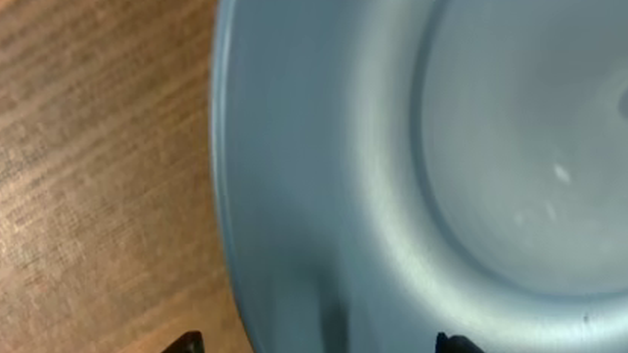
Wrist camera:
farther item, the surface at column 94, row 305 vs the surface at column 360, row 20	the surface at column 94, row 305
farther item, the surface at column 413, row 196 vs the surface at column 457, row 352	the surface at column 413, row 196
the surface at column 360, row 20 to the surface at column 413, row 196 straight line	4.3cm
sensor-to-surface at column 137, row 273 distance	12.4cm
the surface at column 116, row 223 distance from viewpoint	11.9cm
